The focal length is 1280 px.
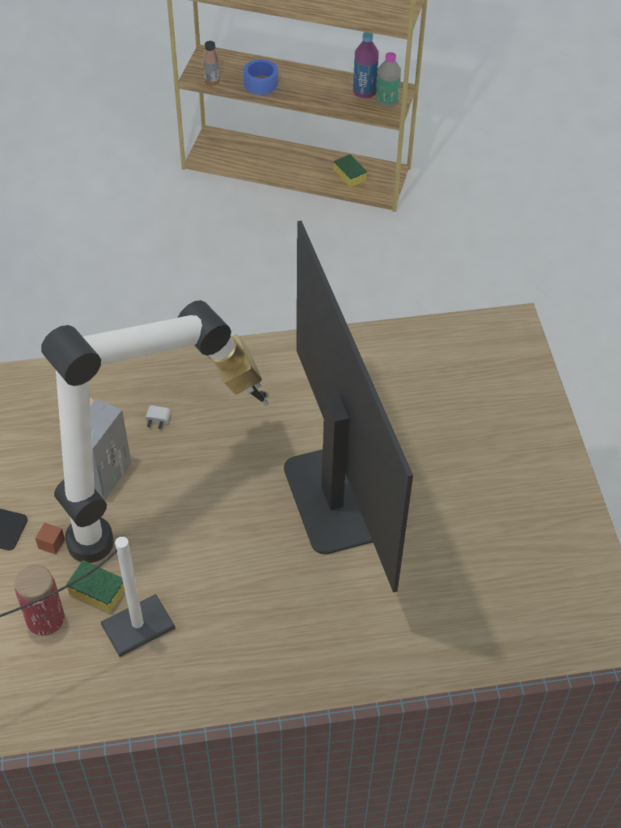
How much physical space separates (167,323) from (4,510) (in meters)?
0.546

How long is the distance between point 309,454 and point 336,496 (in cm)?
13.8

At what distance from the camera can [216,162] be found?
3.990 metres

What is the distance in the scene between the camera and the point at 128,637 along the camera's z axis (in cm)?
217.8

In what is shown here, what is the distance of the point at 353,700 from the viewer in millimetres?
2129

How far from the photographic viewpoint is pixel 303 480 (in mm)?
2385

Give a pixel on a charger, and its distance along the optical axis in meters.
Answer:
(158,416), 2.458 meters

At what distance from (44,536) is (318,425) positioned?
1.847 feet

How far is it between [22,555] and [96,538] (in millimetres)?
144

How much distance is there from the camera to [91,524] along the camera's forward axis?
7.221 feet

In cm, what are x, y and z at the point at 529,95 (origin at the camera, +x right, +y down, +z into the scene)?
(72.3, -105.2, 423.3)

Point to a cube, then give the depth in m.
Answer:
(49, 538), 2.272 m

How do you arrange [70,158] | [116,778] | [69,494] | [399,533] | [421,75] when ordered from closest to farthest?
[116,778] < [399,533] < [69,494] < [70,158] < [421,75]

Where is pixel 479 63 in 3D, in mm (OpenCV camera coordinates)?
(570, -1186, 4333)

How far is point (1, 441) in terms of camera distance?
2.442 m

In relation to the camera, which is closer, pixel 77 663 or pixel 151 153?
pixel 77 663

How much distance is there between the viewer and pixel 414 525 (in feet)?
7.676

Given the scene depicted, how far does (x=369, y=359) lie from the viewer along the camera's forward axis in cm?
257.9

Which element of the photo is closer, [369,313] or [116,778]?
[116,778]
